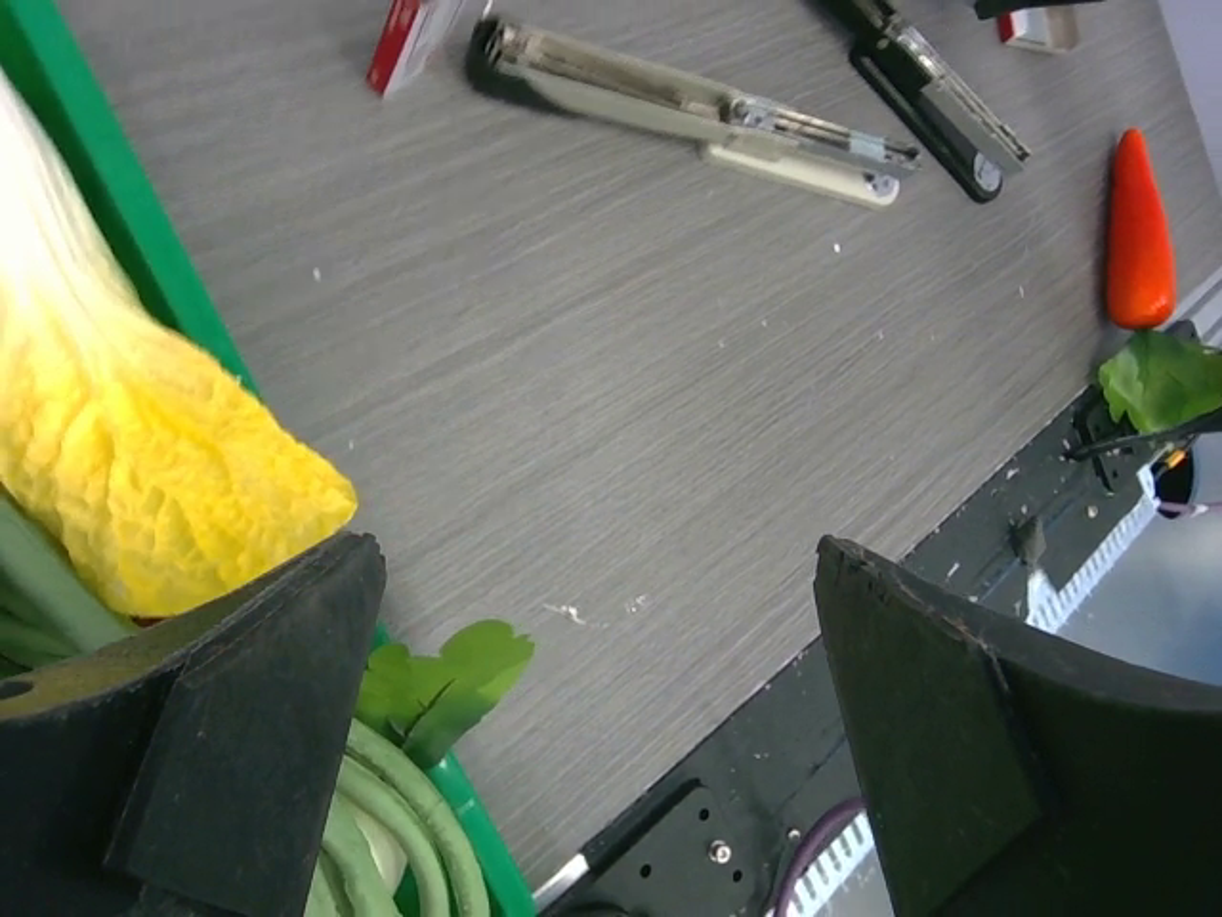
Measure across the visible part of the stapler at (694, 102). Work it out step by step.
Physical size ≈ 3.1 cm
Endpoints: (684, 138), (702, 79)
Apparent size = sqrt((702 - 684)^2 + (138 - 79)^2) = 62 px
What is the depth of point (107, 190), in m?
0.23
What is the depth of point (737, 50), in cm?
43.4
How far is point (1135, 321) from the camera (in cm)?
58.3
